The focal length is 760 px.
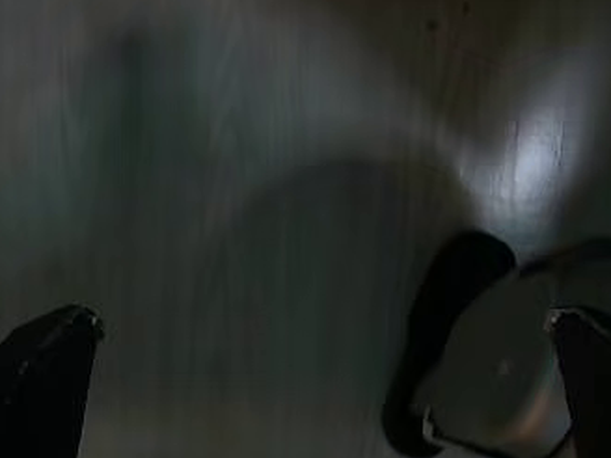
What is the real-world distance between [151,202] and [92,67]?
11.3 centimetres

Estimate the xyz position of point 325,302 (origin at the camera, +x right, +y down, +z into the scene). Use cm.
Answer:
(1.5, 5.8, 59.4)

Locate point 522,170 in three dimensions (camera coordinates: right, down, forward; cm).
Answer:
(16.2, -4.4, 58.0)

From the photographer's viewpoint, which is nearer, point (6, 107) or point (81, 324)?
point (81, 324)

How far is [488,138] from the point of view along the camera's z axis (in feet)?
1.892

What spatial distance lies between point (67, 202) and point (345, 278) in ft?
0.754

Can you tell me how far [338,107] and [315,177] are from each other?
0.056 m

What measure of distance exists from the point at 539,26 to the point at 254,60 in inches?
8.30

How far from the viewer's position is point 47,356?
89mm

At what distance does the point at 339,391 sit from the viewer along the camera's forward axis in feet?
1.968

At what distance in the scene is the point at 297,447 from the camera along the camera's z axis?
607 millimetres

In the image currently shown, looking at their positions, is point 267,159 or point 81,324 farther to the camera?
point 267,159

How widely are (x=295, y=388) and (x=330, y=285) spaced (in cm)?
8.9

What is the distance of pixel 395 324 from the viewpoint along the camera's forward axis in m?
0.588

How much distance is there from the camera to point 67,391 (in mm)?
96

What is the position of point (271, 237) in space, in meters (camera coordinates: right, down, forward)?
(-0.027, 0.007, 0.594)

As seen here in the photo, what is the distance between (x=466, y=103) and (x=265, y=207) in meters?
0.171

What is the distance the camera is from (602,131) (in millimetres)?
572

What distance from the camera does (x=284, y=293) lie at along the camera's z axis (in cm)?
59.7

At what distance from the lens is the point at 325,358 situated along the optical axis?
598mm
